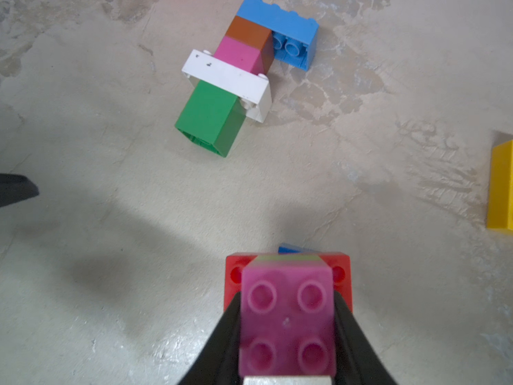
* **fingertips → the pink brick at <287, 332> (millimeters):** 21
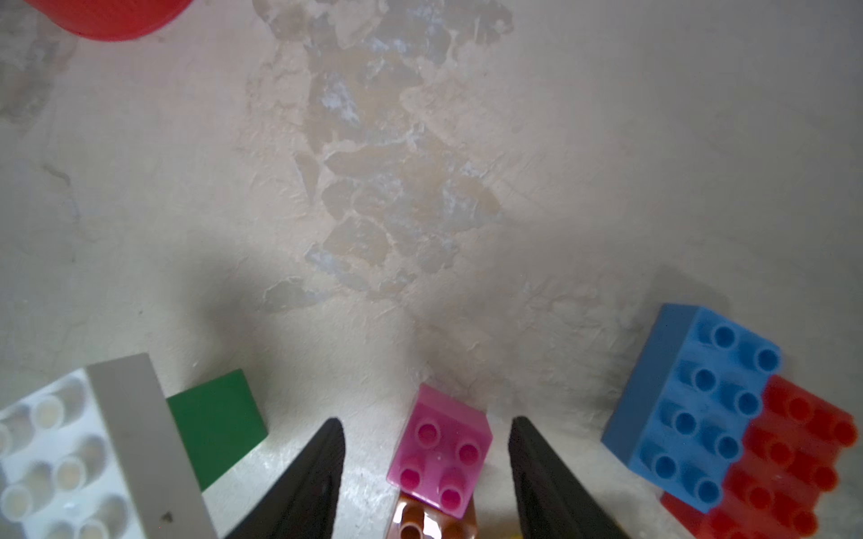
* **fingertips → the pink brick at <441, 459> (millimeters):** 28
